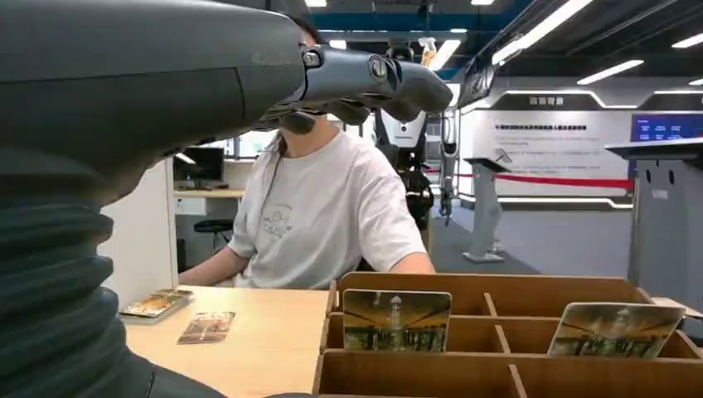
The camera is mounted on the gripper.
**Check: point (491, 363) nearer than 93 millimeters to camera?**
no

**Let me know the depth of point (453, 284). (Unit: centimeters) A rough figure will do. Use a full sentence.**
Point (453, 284) is at a depth of 22 centimeters.

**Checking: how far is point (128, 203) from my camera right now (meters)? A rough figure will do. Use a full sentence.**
Point (128, 203) is at a depth of 0.49 meters.

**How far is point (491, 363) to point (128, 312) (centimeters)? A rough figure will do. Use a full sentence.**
As the crow flies, point (491, 363) to point (128, 312) is 46 centimeters.

